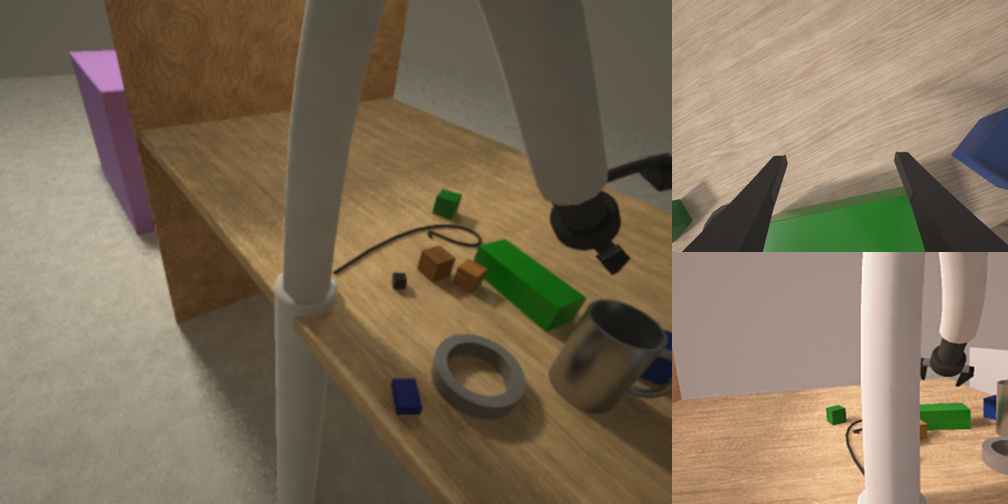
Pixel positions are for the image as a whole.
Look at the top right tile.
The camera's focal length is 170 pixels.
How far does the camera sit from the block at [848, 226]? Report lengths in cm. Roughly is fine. 15 cm
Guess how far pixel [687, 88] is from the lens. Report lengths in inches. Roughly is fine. 12 in
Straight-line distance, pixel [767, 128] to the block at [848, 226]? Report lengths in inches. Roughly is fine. 7 in
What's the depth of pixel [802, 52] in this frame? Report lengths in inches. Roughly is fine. 10 in
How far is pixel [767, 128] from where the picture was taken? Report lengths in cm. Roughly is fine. 24 cm
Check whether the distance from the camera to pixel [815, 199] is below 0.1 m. no
